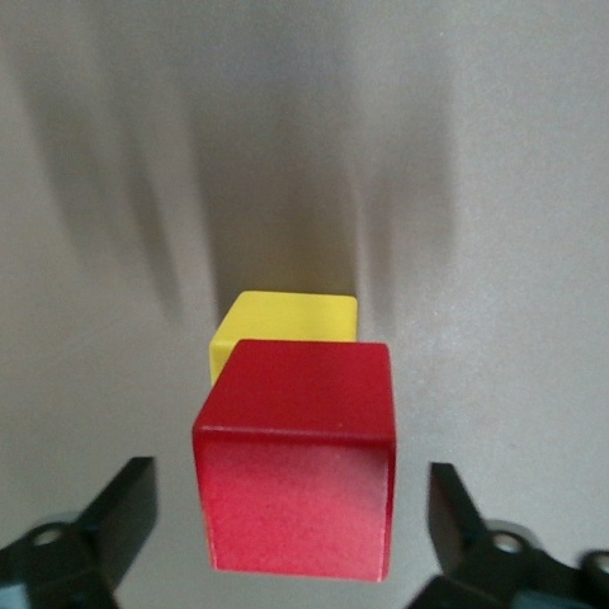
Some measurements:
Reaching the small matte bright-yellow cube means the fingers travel 1.1cm left, 5.8cm up and 2.4cm forward.
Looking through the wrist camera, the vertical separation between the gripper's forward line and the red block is 3.7cm up.
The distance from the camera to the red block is 12.3cm.
